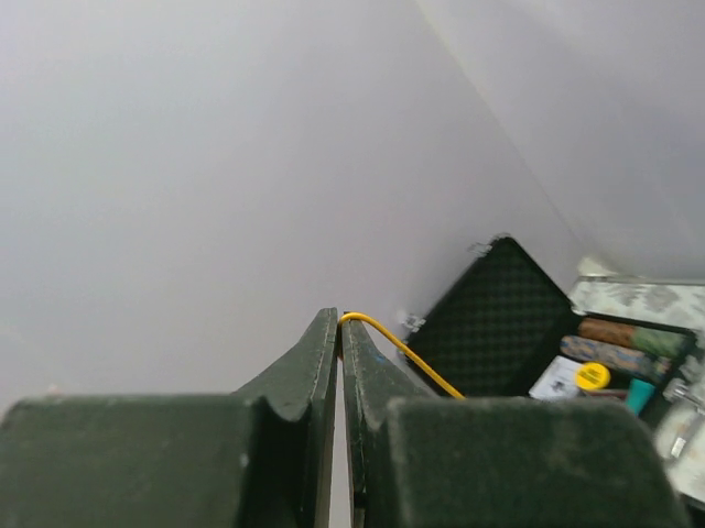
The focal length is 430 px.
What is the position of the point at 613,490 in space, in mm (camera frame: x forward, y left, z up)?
(30, -19, -15)

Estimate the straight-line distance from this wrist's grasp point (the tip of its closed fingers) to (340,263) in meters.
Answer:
0.561

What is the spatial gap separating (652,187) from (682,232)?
0.320 ft

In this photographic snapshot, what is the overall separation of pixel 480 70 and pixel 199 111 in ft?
1.641

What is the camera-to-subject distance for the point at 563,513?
0.094 ft

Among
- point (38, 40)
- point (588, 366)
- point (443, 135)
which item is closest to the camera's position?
point (38, 40)

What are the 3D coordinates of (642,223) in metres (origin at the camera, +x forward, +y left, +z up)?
(0.757, -0.530, 0.078)

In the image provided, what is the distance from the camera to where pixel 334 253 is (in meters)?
0.705

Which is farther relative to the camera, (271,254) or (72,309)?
(271,254)

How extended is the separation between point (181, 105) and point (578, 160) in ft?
2.192

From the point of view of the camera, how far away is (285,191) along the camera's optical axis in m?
0.673

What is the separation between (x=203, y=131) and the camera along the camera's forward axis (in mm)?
623

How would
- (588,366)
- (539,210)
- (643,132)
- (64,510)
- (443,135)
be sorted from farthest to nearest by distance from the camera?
(539,210) > (443,135) > (588,366) > (643,132) > (64,510)

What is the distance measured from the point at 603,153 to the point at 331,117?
0.458 meters

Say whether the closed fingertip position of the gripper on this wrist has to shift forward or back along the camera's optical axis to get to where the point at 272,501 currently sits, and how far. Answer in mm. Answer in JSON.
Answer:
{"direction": "back", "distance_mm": 110}

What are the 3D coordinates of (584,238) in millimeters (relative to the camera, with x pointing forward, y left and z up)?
(902, -506, 63)

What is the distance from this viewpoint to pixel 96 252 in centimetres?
57.1

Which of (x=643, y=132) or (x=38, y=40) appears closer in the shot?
(x=38, y=40)

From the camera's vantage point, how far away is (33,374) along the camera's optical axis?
0.544m

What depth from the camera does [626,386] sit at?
0.638 metres

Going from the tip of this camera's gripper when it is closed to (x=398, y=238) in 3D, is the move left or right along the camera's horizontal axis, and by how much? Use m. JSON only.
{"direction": "right", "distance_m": 0.096}

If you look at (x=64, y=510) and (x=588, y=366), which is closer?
(x=64, y=510)

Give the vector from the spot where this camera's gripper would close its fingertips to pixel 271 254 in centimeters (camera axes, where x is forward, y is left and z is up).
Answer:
(51.6, 11.0, 3.9)

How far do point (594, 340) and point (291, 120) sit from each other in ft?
2.014

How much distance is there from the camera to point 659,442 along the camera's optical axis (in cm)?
56.7

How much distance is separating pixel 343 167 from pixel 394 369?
645 mm

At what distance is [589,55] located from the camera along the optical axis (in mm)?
614
